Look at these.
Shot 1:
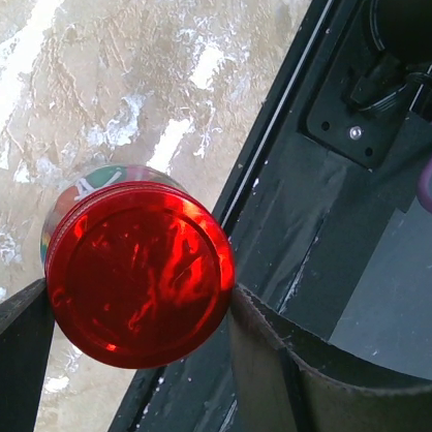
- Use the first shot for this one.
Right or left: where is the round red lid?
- Left
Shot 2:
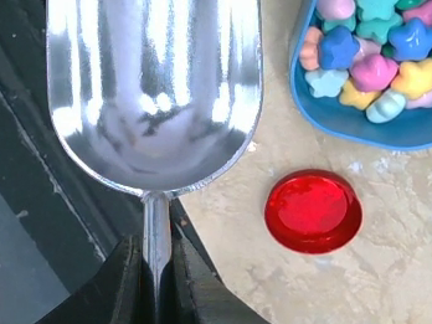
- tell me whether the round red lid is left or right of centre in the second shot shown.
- Right
